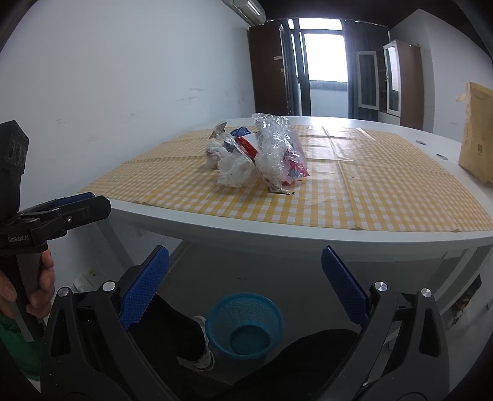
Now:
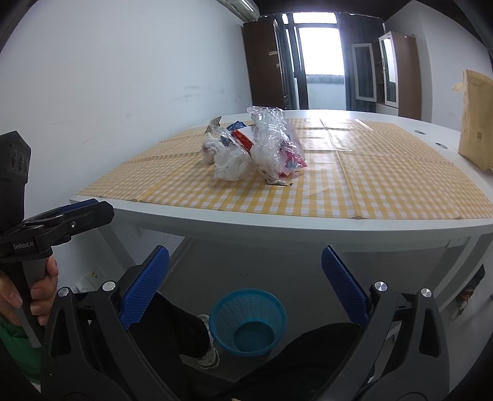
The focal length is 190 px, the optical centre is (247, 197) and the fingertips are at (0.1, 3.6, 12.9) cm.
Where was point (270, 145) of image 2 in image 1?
[274, 154]
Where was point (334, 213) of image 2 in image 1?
[334, 224]
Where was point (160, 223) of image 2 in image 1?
[163, 227]
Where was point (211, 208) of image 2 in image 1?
[214, 214]
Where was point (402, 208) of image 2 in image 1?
[401, 220]
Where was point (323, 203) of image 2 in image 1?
[324, 213]
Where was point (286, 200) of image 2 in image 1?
[288, 209]
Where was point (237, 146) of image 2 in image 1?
[241, 153]
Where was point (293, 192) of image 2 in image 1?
[295, 201]
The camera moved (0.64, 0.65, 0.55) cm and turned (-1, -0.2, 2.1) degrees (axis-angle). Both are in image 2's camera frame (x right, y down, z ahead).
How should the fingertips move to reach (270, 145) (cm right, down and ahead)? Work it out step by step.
In image 1: (274, 154)
Lens distortion: small
Corrected for the turn = (274, 154) rotated by (1, 0.2, -2.1) degrees = (273, 149)
Shift in y = 149 - 145 = 4 px, too small to triangulate
Depth by eye ~ 30.3 cm
Right of the camera ~ 3.8 cm
Down from the camera ~ -8.5 cm
From the fingertips = (right, down, depth) - fingertips = (3.8, -8.5, 30.3) - (0.1, 3.6, 12.9) = (3.7, -12.1, 17.4) cm
Between the fingers? no
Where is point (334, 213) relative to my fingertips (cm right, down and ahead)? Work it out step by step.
In image 1: (334, 224)
Lens distortion: small
Corrected for the turn = (334, 224) rotated by (1, 0.2, -2.1) degrees = (335, 217)
Shift in y = 217 - 213 = 4 px, too small to triangulate
Depth by eye ~ 24.3 cm
Right of the camera ~ 12.1 cm
Down from the camera ~ 2.2 cm
From the fingertips = (right, down, depth) - fingertips = (12.1, 2.2, 24.3) - (0.1, 3.6, 12.9) = (12.0, -1.4, 11.4) cm
Between the fingers? no
